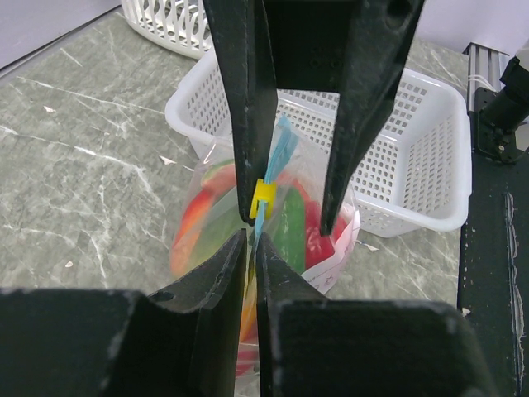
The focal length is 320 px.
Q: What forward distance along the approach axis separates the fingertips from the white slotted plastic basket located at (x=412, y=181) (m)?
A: About 0.234 metres
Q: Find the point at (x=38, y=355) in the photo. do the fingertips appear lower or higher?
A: Higher
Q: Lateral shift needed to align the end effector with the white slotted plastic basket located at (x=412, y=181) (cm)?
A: Right by 21.4 centimetres
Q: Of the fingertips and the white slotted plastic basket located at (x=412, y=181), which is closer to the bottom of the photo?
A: The fingertips
